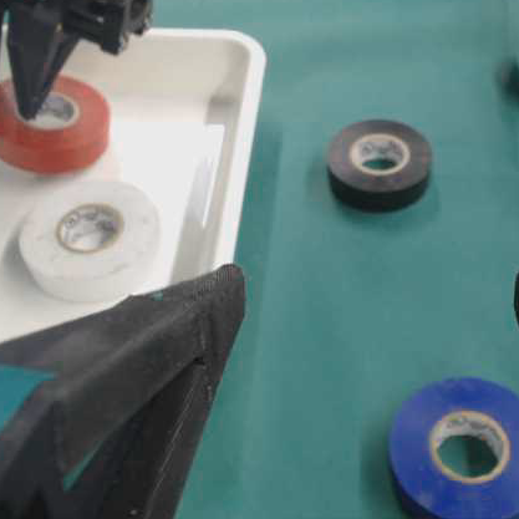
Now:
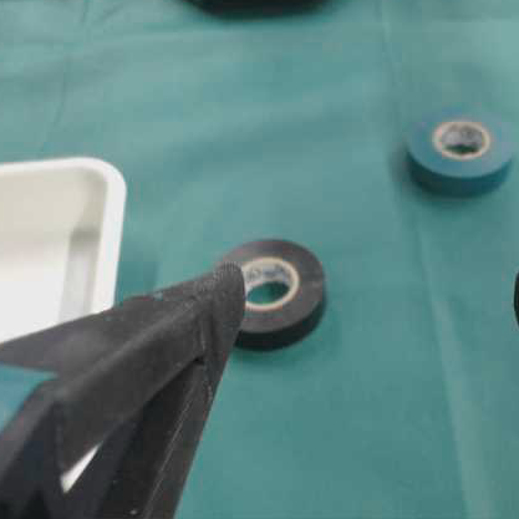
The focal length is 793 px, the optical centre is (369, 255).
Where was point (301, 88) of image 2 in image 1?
[420, 1]
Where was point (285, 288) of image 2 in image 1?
[396, 160]
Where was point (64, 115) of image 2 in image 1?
[204, 1]
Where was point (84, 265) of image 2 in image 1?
[219, 126]
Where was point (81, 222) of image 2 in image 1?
[220, 89]
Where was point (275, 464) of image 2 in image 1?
[377, 302]
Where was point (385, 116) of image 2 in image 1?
[495, 32]
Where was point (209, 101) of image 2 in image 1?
[335, 3]
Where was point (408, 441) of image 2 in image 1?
[495, 298]
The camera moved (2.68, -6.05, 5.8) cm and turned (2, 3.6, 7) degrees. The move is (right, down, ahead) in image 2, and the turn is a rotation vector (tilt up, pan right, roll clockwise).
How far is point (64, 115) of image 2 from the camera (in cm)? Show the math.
Match in image 1: (204, 1)
Lens distortion: small
Corrected for the turn = (204, 1) rotated by (-2, -3.6, -7) degrees = (125, 52)
Parallax in y = 52 − 115 = -63 px
Pixels from centre = 52 − 255 = -203 px
Depth = (focal length × move down − pixels from centre × move ahead) ÷ parallax = (793 × (-6.05) − (-203) × 5.8) ÷ (-63) = (-4797.65 − (-1177.4)) ÷ (-63) = -3620.25 ÷ (-63) = 57.5 cm
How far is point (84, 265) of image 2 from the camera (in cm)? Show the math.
Match in image 1: (219, 126)
Lens distortion: small
Corrected for the turn = (219, 126) rotated by (-2, -3.6, -7) degrees = (154, 175)
Parallax in y = 175 − 265 = -90 px
Pixels from centre = 175 − 255 = -80 px
Depth = (focal length × move down − pixels from centre × move ahead) ÷ parallax = (793 × (-6.05) − (-80) × 5.8) ÷ (-90) = (-4797.65 − (-464)) ÷ (-90) = -4333.65 ÷ (-90) = 48.2 cm
